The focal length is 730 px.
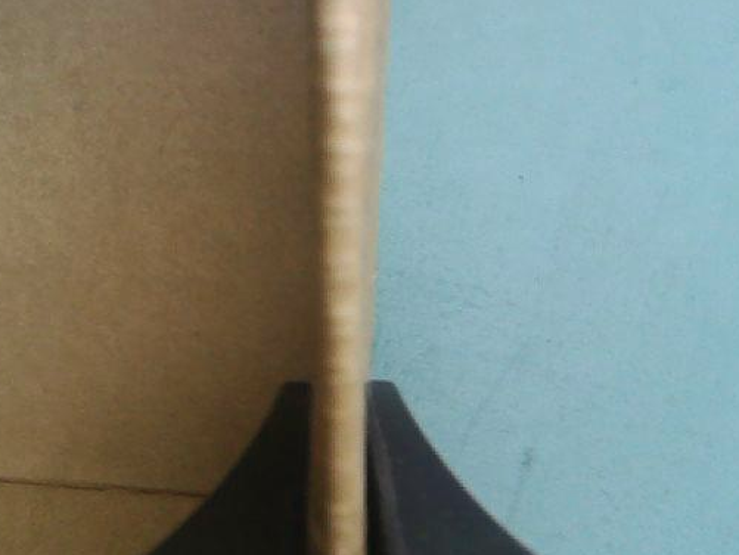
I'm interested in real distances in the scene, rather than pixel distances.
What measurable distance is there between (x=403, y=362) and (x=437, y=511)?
0.29 meters

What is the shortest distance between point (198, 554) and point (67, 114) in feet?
0.37

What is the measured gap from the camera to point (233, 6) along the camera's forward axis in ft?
0.48

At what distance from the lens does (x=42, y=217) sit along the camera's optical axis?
0.523 feet

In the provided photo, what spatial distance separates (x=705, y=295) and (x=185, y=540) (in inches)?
14.63

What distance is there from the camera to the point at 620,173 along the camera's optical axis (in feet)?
1.32

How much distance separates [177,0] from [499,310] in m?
0.27

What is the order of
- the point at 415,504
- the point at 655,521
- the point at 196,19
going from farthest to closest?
the point at 655,521
the point at 196,19
the point at 415,504

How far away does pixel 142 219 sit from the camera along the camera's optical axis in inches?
6.25

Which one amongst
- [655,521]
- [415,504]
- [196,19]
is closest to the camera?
[415,504]

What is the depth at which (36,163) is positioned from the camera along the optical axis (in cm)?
15.6

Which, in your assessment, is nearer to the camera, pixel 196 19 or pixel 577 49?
pixel 196 19

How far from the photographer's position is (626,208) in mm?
398

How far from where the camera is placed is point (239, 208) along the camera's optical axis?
15.8cm

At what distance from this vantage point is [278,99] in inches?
5.97

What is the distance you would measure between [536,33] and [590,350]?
18.1cm

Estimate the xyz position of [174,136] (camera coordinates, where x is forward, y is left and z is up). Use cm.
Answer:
(15.4, 4.2, 3.0)

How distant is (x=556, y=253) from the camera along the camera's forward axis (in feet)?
1.28

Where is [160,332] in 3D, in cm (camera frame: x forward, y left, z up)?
(16.5, 4.8, -1.3)

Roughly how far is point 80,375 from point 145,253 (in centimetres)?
3.4

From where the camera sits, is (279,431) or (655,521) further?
(655,521)

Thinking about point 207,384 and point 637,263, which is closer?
point 207,384

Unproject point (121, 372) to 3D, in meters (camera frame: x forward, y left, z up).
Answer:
(0.168, 0.058, -0.022)
